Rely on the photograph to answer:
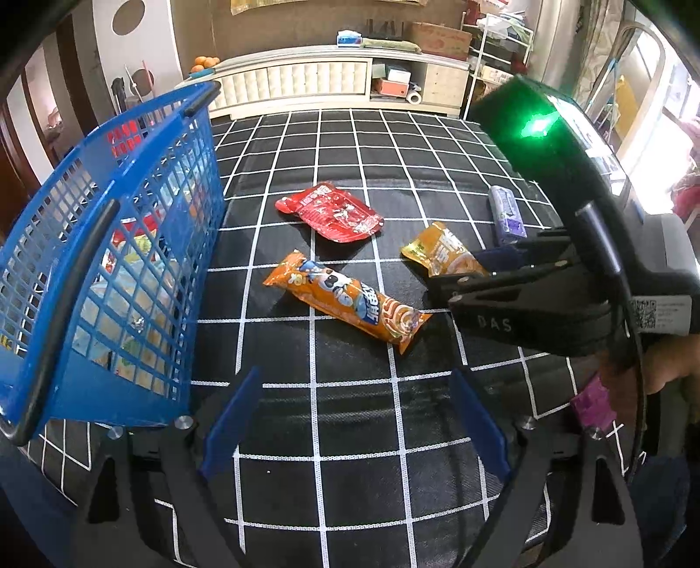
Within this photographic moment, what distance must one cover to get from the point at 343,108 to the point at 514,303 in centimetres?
163.4

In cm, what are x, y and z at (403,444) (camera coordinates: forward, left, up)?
(14.2, -3.0, -9.1)

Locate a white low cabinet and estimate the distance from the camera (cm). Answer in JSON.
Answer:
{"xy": [306, 83], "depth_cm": 114.2}

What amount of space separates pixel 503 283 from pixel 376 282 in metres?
0.103

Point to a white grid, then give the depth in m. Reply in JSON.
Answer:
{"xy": [350, 144], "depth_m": 0.311}

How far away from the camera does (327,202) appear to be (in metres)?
0.238

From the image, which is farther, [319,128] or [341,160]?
[319,128]

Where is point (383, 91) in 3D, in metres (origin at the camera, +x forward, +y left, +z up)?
(1.232, -0.173, 1.175)

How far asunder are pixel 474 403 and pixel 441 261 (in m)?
0.133

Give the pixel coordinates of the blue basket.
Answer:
(110,245)

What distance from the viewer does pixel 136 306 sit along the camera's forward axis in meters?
0.092

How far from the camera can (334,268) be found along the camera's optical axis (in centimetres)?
20.6

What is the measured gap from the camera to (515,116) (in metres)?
0.061

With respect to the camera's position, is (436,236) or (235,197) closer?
(436,236)

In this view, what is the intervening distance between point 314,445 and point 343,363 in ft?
0.183

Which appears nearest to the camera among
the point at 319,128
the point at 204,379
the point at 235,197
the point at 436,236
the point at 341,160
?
the point at 204,379

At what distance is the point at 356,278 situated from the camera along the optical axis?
202 millimetres

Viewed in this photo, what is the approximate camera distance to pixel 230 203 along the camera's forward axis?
0.245 m

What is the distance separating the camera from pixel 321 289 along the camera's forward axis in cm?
16.7

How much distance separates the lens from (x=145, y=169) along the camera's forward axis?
0.083m
